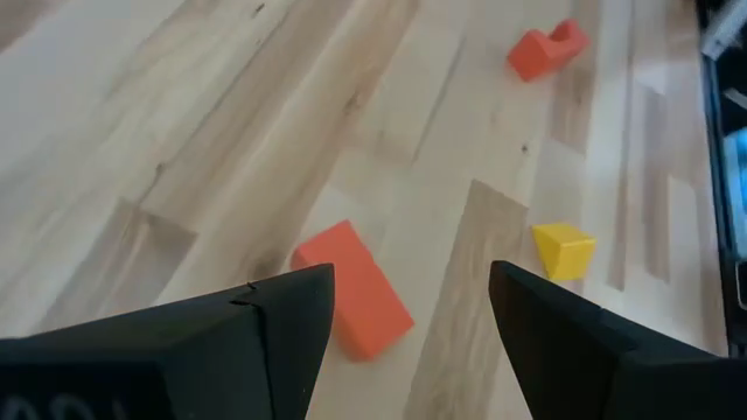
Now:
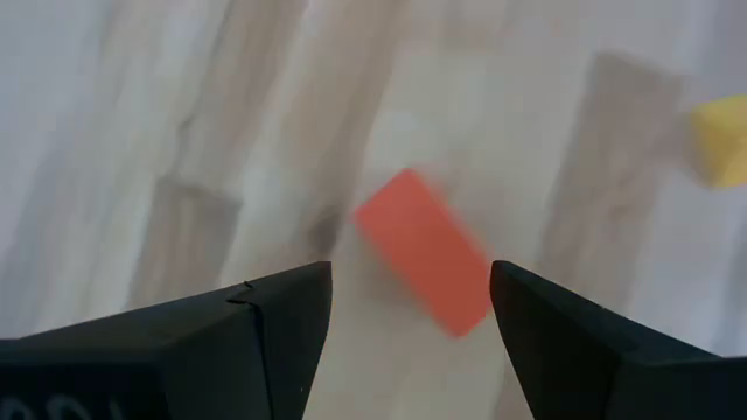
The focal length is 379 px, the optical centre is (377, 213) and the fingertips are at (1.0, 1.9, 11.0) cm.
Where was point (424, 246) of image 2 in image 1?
[353, 279]
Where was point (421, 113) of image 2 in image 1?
[355, 195]
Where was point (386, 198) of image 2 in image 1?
[327, 238]
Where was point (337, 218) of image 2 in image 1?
[276, 262]
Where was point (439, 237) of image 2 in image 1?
[366, 275]
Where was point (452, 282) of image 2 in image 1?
[373, 312]
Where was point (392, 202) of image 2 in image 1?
[331, 241]
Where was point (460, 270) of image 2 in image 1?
[380, 303]
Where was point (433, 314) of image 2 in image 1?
[355, 335]
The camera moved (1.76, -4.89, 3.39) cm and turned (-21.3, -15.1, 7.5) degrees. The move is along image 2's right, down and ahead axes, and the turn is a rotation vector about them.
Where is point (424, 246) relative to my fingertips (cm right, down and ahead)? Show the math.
Same point in image 1: (353, 279)
Lens distortion: small
With the camera's turn undone = (353, 279) rotated by (21.3, 15.1, -7.5) degrees = (455, 132)
Parallax in y = 132 - 246 = -114 px
Pixels from centre = 132 - 213 = -81 px
Depth = (focal length · move down - pixels from centre · move ahead) / parallax = (379 · (-4.89) - (-81) · 3.39) / (-114) = (-1853.31 - (-274.59)) / (-114) = -1578.72 / (-114) = 13.8 cm
Right of the camera = (x - centre x) · depth / focal length = (424 - 377) · 13.8 / 379 = 1.7 cm
Down from the camera = (y - centre y) · depth / focal length = (246 - 213) · 13.8 / 379 = 1.2 cm
From the fingertips = (right, down, depth) - fingertips = (1.7, 1.2, 13.8) - (1.0, 1.9, 11.0) = (0.7, -0.7, 2.8) cm
Between the fingers? no
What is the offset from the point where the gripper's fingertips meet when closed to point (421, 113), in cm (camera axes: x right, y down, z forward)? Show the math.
Same point in image 1: (355, 195)
Lens distortion: small
With the camera's turn undone = (355, 195) rotated by (21.3, 15.1, -7.5) degrees = (447, 38)
Parallax in y = 38 - 113 = -75 px
Pixels from centre = 38 - 213 = -175 px
Depth = (focal length · move down - pixels from centre · move ahead) / parallax = (379 · (-4.89) - (-175) · 3.39) / (-75) = (-1853.31 - (-593.25)) / (-75) = -1260.06 / (-75) = 16.8 cm
Right of the camera = (x - centre x) · depth / focal length = (421 - 377) · 16.8 / 379 = 2.0 cm
Down from the camera = (y - centre y) · depth / focal length = (113 - 213) · 16.8 / 379 = -4.4 cm
From the fingertips = (right, down, depth) - fingertips = (2.0, -4.4, 16.8) - (1.0, 1.9, 11.0) = (1.0, -6.3, 5.8) cm
Between the fingers? no
